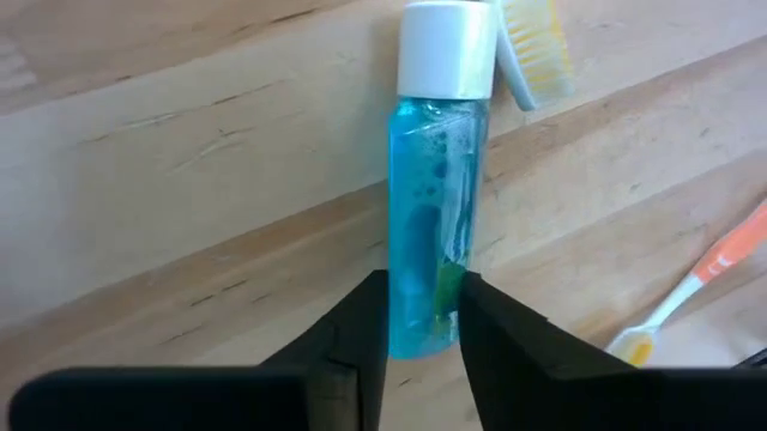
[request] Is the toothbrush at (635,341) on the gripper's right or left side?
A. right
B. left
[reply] A
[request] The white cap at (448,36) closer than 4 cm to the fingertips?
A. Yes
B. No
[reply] B
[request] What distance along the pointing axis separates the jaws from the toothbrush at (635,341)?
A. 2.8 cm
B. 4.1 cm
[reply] B
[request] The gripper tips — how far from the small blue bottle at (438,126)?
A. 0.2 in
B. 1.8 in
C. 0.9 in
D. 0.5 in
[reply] B
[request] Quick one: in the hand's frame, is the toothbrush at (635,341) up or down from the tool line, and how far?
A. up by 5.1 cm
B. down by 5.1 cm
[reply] B
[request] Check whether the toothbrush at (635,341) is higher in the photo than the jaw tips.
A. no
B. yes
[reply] A
